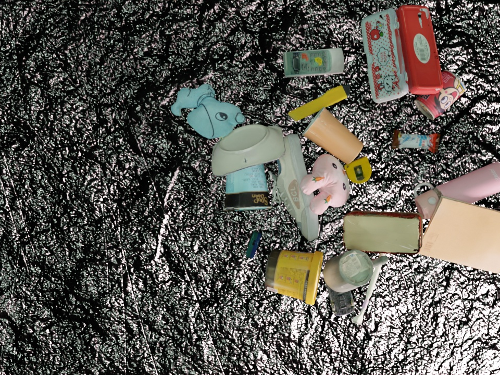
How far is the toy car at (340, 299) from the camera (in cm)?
111.0
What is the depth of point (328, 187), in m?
1.008
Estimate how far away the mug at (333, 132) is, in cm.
106.1
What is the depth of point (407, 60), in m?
0.988
